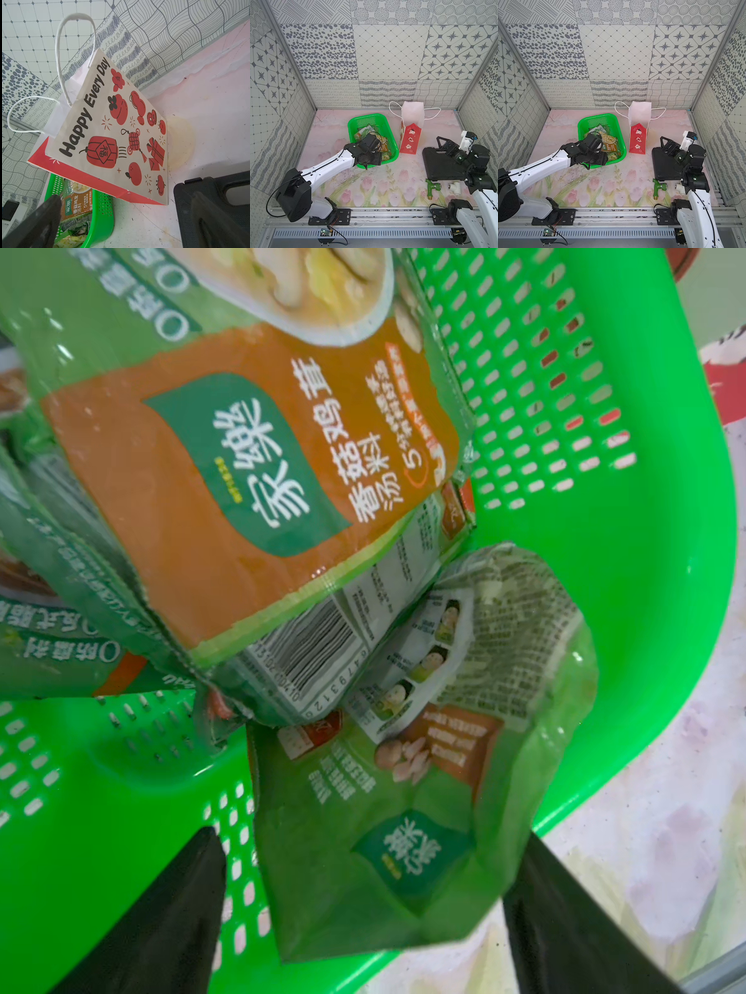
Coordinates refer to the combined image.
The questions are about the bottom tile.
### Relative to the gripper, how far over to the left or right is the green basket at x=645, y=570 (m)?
About 0.090 metres right.

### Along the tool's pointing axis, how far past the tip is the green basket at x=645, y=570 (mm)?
62 millimetres along the approach axis.

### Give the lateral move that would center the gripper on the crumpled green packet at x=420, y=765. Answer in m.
For the crumpled green packet at x=420, y=765: 0.015 metres right.

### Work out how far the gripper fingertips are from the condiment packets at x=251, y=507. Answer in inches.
It measures 3.1 inches.

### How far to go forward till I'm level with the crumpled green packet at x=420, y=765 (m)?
About 0.017 metres, forward only.

